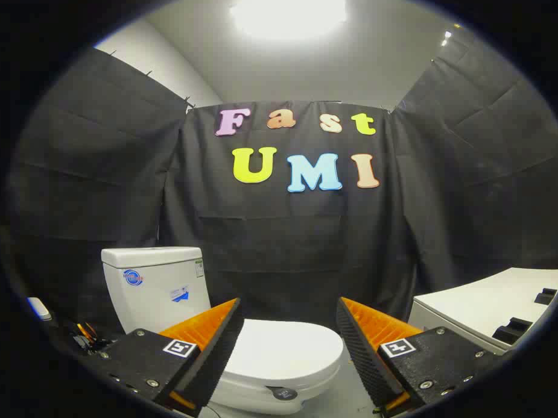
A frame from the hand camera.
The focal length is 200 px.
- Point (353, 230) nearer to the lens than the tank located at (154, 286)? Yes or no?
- No.
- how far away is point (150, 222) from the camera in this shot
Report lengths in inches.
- Close to 46.1 in.
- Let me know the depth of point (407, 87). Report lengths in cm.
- Somewhere near 181.9 cm.
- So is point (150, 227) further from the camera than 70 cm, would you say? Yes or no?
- Yes.
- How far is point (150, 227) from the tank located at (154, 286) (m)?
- 0.971 m or so.
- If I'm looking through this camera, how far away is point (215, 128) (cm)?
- Depth: 158.4 cm.
